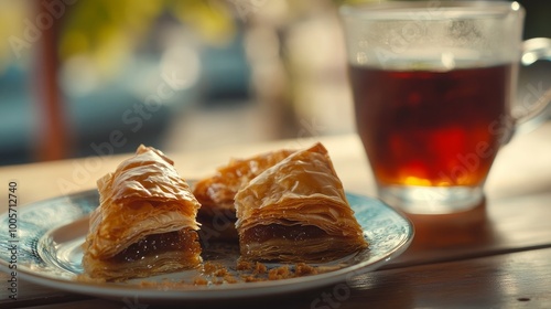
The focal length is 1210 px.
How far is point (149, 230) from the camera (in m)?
0.499
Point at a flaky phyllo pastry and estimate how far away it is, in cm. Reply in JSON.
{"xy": [142, 221], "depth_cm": 49.9}
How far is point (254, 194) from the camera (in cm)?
52.2
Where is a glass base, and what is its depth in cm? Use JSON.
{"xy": [432, 199], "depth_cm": 59.6}
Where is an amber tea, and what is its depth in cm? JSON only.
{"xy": [431, 123], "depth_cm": 58.9}
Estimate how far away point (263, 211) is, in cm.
51.2
